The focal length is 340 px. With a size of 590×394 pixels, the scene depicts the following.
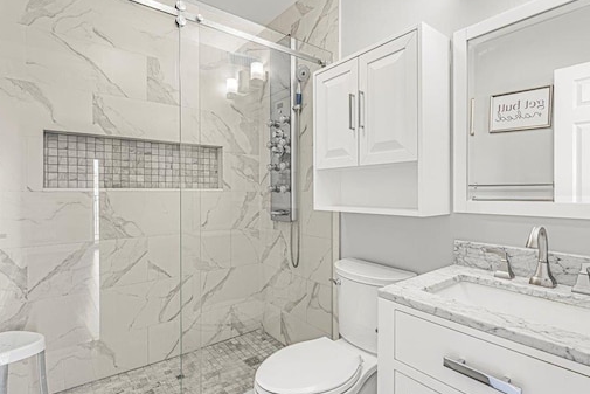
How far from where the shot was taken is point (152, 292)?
2.20 meters

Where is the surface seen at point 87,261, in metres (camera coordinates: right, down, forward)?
(-1.26, 0.39, 2.01)

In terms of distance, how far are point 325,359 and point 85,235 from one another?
1.57 m

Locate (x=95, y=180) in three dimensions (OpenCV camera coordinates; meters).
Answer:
(-1.25, -0.10, 2.08)

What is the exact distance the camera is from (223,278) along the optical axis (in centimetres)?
192

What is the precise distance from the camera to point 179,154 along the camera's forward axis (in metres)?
2.19

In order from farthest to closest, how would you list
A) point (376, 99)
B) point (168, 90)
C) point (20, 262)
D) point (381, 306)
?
point (168, 90) → point (20, 262) → point (376, 99) → point (381, 306)

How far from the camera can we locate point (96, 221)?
204 centimetres

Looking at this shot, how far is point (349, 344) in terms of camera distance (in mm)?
1618

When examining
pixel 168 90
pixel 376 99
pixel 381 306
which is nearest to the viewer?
pixel 381 306

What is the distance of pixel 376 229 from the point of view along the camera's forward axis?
177 cm

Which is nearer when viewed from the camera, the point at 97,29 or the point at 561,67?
the point at 561,67

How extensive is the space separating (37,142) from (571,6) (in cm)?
248

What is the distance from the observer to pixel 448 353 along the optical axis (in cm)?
91

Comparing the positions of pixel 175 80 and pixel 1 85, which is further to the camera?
pixel 175 80

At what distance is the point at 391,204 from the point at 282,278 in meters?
0.88

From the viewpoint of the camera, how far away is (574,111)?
112cm

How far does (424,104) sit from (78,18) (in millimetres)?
2014

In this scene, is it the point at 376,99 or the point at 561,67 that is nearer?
the point at 561,67

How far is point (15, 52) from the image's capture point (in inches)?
69.5

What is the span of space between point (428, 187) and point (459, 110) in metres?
0.36

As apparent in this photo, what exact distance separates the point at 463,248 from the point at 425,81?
689 mm

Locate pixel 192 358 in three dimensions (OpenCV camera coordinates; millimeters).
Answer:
(-548, 860, 1777)
